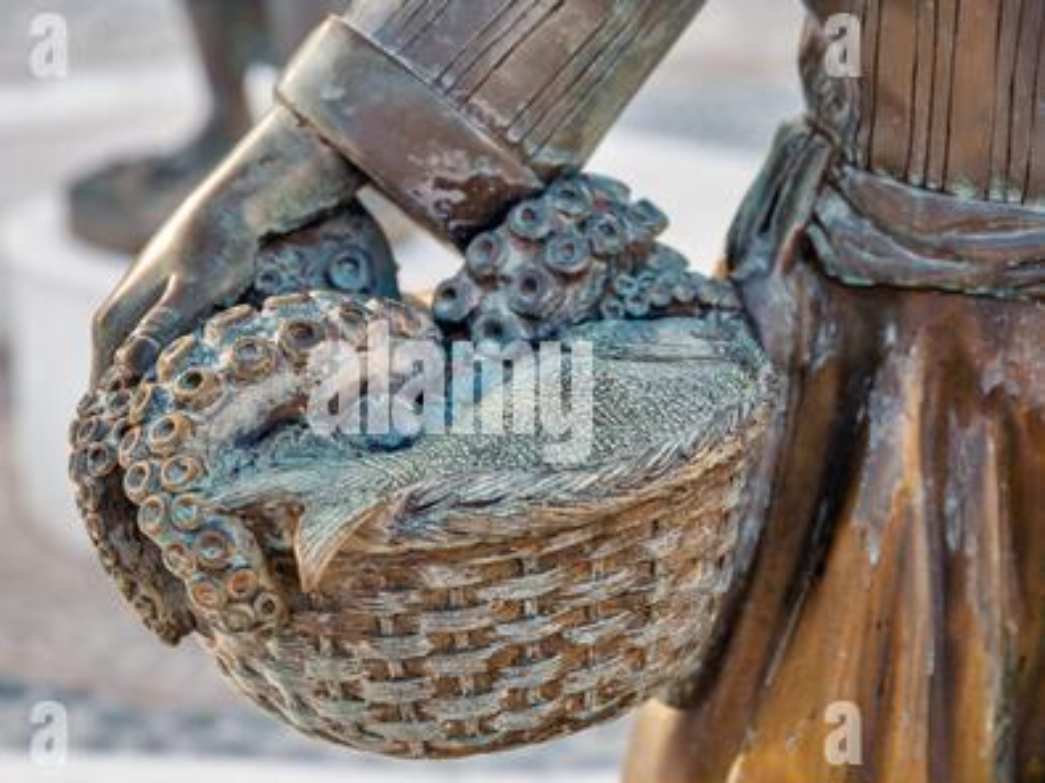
Operator: What's the depth to the woven basket located at (x=408, y=583)?
(A) 179 cm (B) 84 cm
Robot: (A)
Operator: Estimate the distance between the camera and the spot at (x=519, y=281).
(A) 388 cm (B) 189 cm (C) 271 cm
Robot: (B)
Operator: How far does the camera sit from the spot at (x=355, y=443)?
(A) 182 cm (B) 313 cm (C) 537 cm (D) 922 cm
Robot: (A)
Operator: i need the depth for the spot at (x=750, y=411)
(A) 187 cm (B) 91 cm
Robot: (A)
Operator: Guess how far the spot at (x=697, y=540) is from the lens.
(A) 187 cm (B) 325 cm
Robot: (A)
